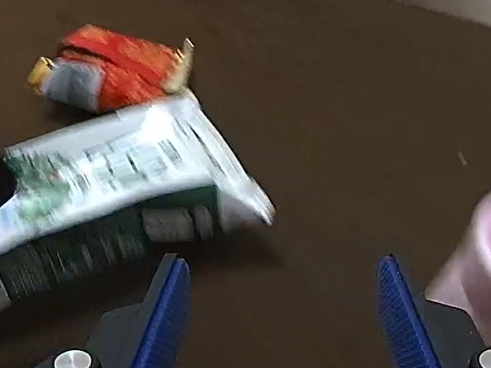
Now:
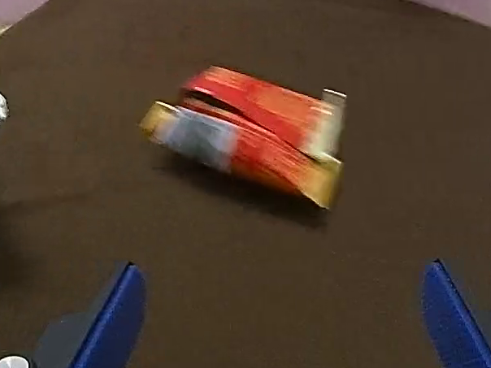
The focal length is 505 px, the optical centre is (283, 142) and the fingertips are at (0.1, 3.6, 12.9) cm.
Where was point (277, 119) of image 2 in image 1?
[140, 65]
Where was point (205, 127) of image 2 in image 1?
[77, 74]
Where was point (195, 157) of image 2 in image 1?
[71, 101]
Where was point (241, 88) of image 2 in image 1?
[108, 42]
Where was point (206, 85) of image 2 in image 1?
[79, 40]
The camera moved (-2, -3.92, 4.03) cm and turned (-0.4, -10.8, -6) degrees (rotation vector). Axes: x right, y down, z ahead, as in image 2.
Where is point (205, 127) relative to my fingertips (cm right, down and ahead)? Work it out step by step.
Same point in image 1: (77, 74)
Lens distortion: too large to triangulate
Depth by eye ≈ 22.2 cm
Right of the camera = (x - centre x) × depth / focal length = (205 - 283) × 22.2 / 505 = -3.4 cm
Down from the camera = (y - centre y) × depth / focal length = (127 - 142) × 22.2 / 505 = -0.7 cm
From the fingertips = (right, down, depth) - fingertips = (-3.4, -0.7, 22.2) - (0.1, 3.6, 12.9) = (-3.5, -4.3, 9.3) cm
Would the fingertips close on that exact spot? no
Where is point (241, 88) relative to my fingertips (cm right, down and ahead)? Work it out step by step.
Same point in image 1: (108, 42)
Lens distortion: too large to triangulate
Depth by eye ≈ 23.5 cm
Right of the camera = (x - centre x) × depth / focal length = (241 - 283) × 23.5 / 505 = -2.0 cm
Down from the camera = (y - centre y) × depth / focal length = (88 - 142) × 23.5 / 505 = -2.5 cm
From the fingertips = (right, down, depth) - fingertips = (-2.0, -2.5, 23.5) - (0.1, 3.6, 12.9) = (-2.1, -6.1, 10.6) cm
Would the fingertips close on that exact spot? no
